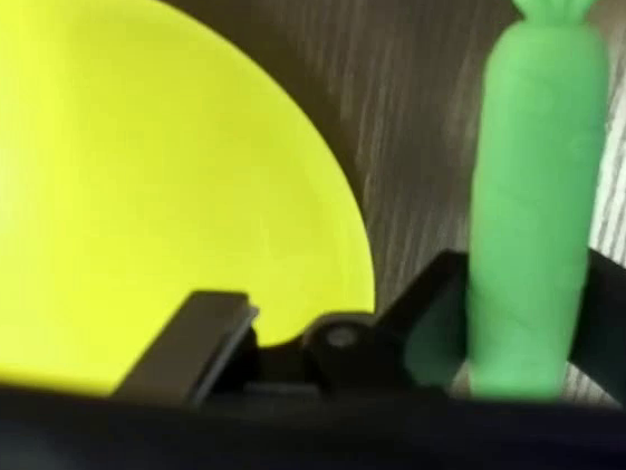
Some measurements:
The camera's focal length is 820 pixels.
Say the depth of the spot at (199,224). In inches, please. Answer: 10.5 inches
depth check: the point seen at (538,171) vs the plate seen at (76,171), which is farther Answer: the plate
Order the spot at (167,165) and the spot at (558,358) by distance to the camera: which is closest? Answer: the spot at (558,358)
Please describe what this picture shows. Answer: The picture shows a close view of a round yellow plate and a long green object resembling a toy vegetable on a wood-grained surface, with dark gripper parts along the lower edge.
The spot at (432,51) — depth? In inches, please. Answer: 8.8 inches
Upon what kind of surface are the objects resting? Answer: They are resting on a dark, greyish-brown surface with a wood-grain pattern.
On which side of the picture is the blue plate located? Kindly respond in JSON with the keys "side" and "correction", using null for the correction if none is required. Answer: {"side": "left", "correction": "The plate is yellow, not blue."}
